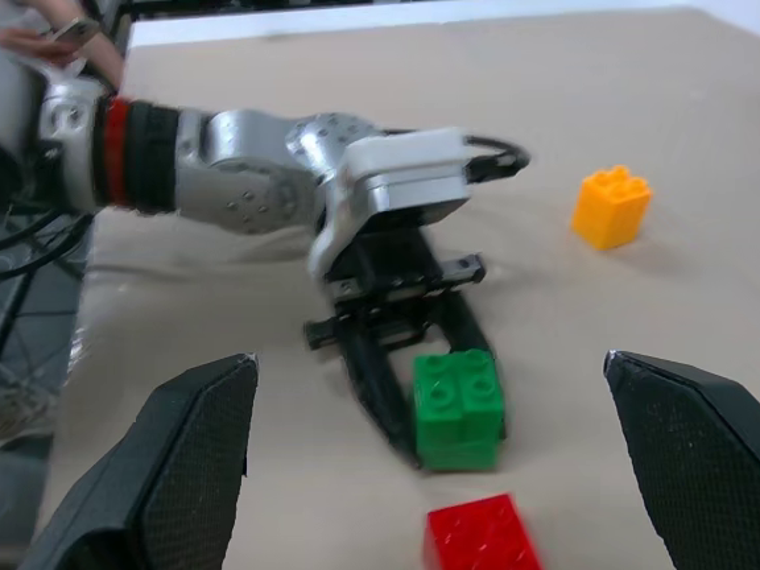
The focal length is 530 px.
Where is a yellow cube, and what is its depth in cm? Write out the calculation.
Location: (614, 198)
Opposite edges: (595, 246), (625, 167)
Size in pixels = √((625 − 595)² + (246 − 167)²) = 85 px
True size ≈ 5.3 cm
Depth = focal length × true size ÷ size in pixels = 530 × 5.3 ÷ 85 = 33.0 cm
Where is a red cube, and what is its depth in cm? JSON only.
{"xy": [482, 561], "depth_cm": 16.9}
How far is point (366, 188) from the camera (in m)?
0.199
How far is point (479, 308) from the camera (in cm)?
30.8
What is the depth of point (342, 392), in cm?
26.3
